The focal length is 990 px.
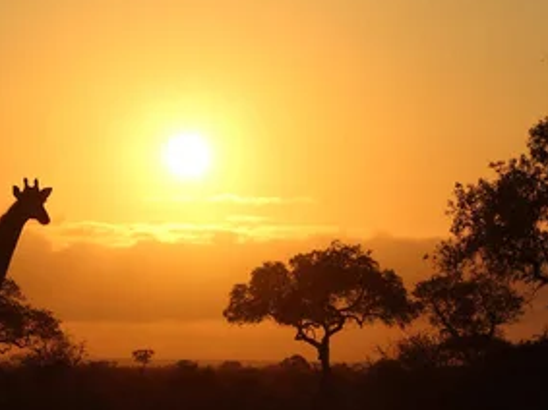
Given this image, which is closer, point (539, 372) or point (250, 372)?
point (539, 372)

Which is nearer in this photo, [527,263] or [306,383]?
[527,263]

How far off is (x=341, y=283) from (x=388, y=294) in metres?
3.08

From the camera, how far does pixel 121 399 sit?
39.1 meters

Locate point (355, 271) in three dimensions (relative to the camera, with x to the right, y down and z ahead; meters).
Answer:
(4.97, 4.09, 61.35)

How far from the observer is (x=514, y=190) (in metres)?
30.7

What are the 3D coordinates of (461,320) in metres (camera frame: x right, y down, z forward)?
(11.99, 7.35, 64.30)

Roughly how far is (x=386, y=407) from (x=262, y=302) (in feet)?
83.8

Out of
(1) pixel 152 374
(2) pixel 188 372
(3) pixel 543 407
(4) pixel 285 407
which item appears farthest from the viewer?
(1) pixel 152 374

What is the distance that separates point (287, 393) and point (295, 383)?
941cm

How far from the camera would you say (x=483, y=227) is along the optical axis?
3162 cm

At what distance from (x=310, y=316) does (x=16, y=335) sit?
704 inches

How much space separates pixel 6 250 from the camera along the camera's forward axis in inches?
943

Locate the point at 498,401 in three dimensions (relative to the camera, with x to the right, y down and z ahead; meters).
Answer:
(7.14, 6.25, 32.15)

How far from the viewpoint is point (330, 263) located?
61369 mm

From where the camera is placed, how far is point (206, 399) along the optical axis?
44.0m

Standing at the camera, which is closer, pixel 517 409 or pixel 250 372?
pixel 517 409

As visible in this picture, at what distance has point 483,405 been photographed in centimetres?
3200

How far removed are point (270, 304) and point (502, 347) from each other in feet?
85.0

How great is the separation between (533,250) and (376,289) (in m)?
31.1

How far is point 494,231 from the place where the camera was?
31.1m

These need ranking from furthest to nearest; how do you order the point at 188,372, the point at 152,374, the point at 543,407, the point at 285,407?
the point at 152,374 > the point at 188,372 > the point at 285,407 > the point at 543,407

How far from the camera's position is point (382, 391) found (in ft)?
130
